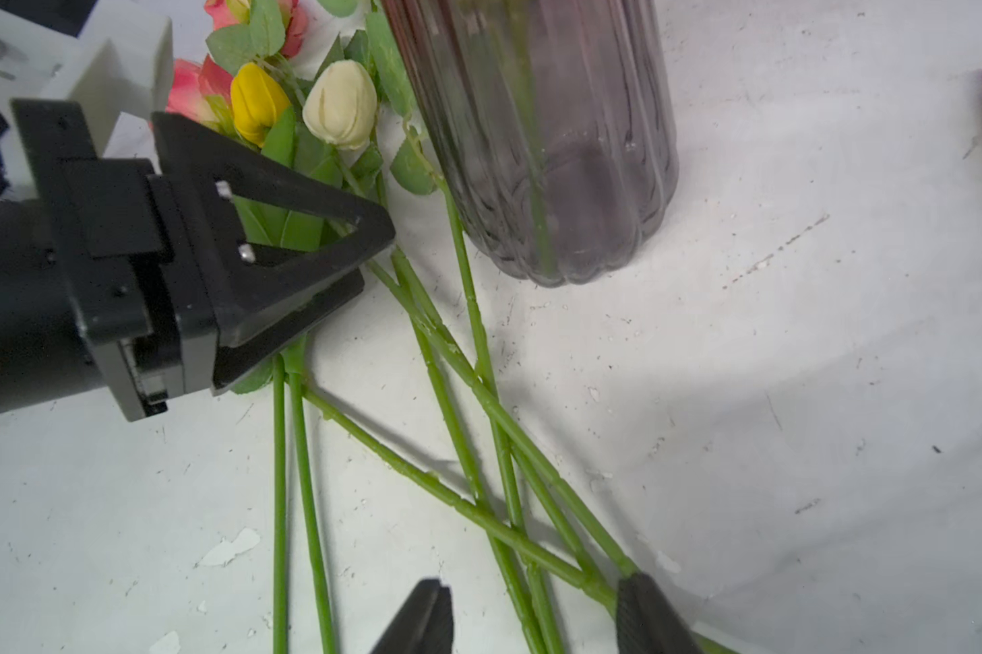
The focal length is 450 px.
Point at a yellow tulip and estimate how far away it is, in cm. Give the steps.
Location: (261, 103)
Edge pixels: (231, 88), (276, 120)
Span in pixels = sqrt((276 - 231)^2 + (120 - 88)^2) = 55 px
True span: about 3.6 cm
Distance from the camera = focal length * true span / span in pixels = 450 * 3.6 / 55 = 29.5 cm
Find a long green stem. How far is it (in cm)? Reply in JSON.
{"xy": [296, 378], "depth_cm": 23.3}
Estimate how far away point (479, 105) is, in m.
0.15
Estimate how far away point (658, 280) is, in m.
0.21
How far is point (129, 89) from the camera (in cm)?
16.9
